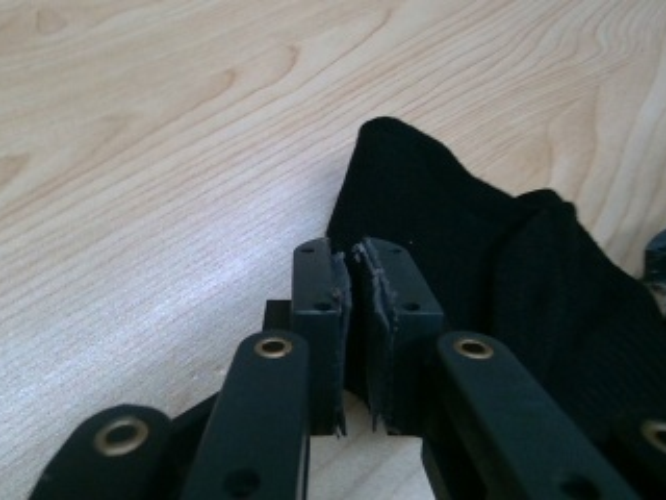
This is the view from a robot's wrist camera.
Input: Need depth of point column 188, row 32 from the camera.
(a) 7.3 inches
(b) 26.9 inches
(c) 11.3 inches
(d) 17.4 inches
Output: a
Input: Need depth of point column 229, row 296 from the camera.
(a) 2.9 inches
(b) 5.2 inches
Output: b
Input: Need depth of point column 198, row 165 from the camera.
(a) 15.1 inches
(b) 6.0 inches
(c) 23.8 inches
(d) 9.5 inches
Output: b
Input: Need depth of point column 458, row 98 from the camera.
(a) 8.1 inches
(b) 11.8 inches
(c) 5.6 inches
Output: a
